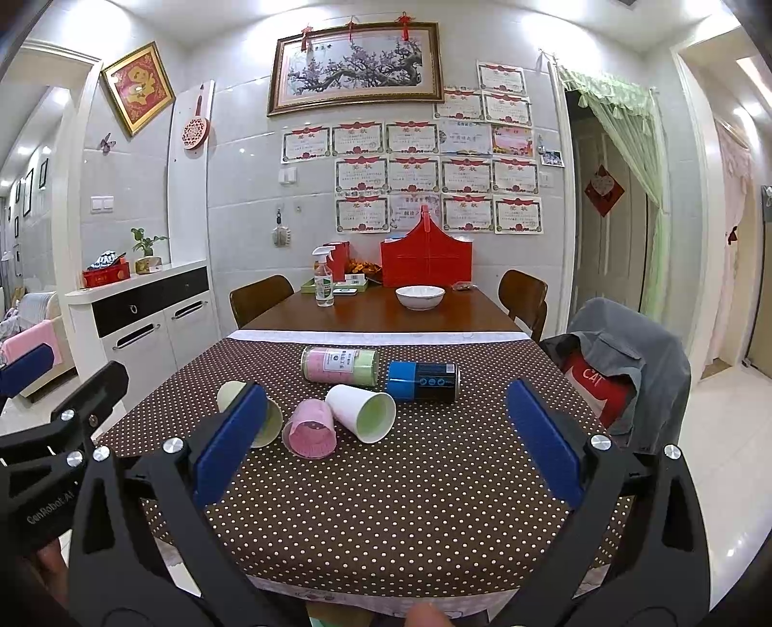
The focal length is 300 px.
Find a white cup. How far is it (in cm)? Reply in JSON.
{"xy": [371, 408], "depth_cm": 40.4}
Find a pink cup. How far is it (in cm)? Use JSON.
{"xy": [309, 432], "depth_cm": 34.5}
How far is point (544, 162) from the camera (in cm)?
129.9
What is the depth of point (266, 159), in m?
1.445
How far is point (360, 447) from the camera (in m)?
0.375
